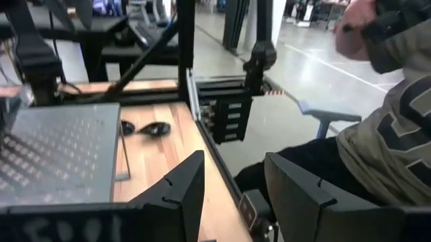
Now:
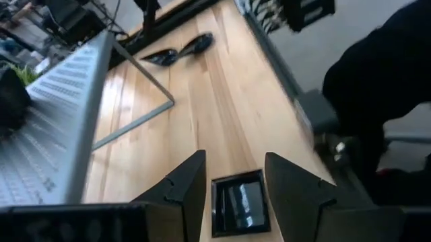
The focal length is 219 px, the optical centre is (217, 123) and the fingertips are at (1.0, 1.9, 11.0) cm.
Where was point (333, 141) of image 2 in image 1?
[266, 225]
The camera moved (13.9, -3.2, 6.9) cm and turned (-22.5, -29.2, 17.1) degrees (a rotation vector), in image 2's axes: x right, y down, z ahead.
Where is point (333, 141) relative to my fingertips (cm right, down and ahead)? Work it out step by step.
Match in image 1: (266, 225)
Lens distortion: small
Without the rotation = (266, 225) rotated by (22.5, 29.2, -17.1) degrees = (423, 106)
Parallax in x = 423 - 333 = 90 px
Pixels from centre = 423 - 217 = 206 px
Depth = (focal length · move right - pixels from centre · move ahead) / parallax = (219 · 13.9 - 206 · 6.9) / 90 = (3044.1 - 1421.4) / 90 = 1622.7 / 90 = 18.0 cm
Right of the camera = (x - centre x) · depth / focal length = (333 - 217) · 18.0 / 219 = 9.5 cm
Down from the camera = (y - centre y) · depth / focal length = (141 - 123) · 18.0 / 219 = 1.5 cm
Offset = (right, down, depth) - fingertips = (9.5, 1.5, 18.0) - (1.0, 1.9, 11.0) = (8.5, -0.4, 7.0) cm
Would closing now pinch that exact spot? no
